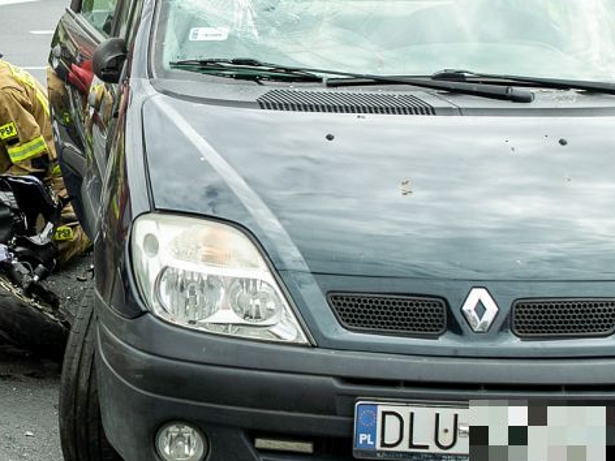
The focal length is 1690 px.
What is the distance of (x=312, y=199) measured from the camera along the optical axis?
3.80 metres

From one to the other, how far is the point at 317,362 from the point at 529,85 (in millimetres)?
1270

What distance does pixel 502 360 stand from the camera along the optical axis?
141 inches

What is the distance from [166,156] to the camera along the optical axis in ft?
12.9

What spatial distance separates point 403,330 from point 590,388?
398mm

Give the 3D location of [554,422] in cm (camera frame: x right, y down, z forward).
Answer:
(50, 39, 357)

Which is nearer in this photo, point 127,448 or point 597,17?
point 127,448

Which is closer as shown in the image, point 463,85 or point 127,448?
point 127,448

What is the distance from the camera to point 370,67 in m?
4.55

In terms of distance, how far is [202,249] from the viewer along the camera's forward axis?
3.71 m

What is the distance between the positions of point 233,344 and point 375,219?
0.43 metres

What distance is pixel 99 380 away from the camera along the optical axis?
388 cm

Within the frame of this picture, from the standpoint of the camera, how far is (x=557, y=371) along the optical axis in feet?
11.7

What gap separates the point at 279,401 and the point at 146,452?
0.34m

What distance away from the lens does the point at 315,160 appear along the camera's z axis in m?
3.93

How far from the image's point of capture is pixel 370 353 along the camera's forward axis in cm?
356

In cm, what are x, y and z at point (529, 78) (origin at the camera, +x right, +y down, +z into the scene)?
(58, -40, 453)

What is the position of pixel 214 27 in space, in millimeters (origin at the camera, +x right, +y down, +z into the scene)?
(-254, -557, 4640)

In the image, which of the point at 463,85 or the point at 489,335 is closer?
the point at 489,335

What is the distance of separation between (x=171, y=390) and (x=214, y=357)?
0.12 m

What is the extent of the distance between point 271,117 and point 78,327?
0.76 m
